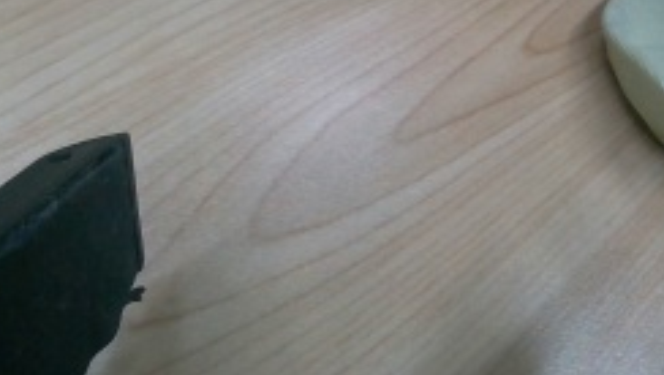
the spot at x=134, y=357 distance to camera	10.3 centimetres
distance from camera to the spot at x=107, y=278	8.2 centimetres
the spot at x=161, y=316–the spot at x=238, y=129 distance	4.2 centimetres
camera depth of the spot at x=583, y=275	12.3 centimetres
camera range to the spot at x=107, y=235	8.1 centimetres
